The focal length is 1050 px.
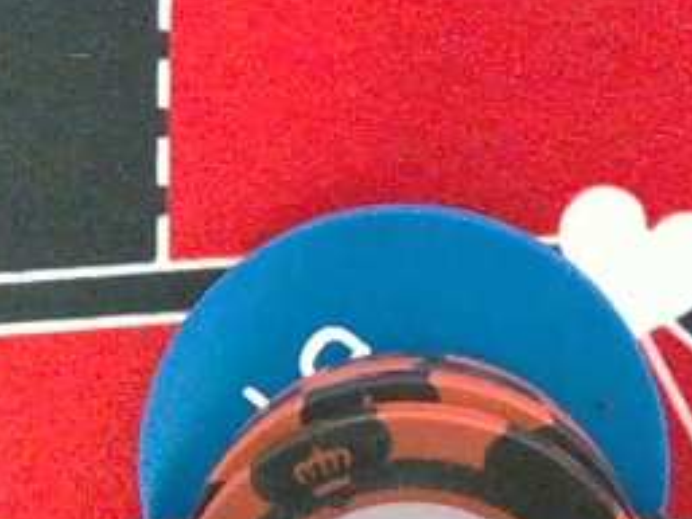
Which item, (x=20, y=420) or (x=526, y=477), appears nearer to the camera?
(x=526, y=477)

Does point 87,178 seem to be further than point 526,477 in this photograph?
Yes

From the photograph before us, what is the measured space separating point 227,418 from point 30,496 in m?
0.022

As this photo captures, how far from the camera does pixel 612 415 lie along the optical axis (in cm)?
9.7

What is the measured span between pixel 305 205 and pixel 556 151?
25 millimetres

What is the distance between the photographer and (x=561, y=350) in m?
0.097

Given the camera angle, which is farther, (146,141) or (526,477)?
(146,141)

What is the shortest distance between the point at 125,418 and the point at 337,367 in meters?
0.024

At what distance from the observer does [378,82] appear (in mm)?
102

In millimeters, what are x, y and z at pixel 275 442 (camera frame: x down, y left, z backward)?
(14, 5, -83)

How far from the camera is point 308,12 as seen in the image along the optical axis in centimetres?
10.2

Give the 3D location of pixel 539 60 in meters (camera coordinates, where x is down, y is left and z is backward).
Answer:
(-0.020, -0.019, -0.101)

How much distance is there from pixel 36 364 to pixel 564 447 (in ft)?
0.168

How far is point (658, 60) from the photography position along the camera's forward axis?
0.101 metres

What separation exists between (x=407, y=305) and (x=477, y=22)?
2.9 cm

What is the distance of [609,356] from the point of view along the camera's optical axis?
0.097 m

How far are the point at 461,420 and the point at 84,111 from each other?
0.048m

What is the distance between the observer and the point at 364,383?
8.6cm

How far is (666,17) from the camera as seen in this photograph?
101 millimetres

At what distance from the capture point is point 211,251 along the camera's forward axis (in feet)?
0.336

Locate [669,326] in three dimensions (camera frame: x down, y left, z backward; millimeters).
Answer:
(7, -31, -101)
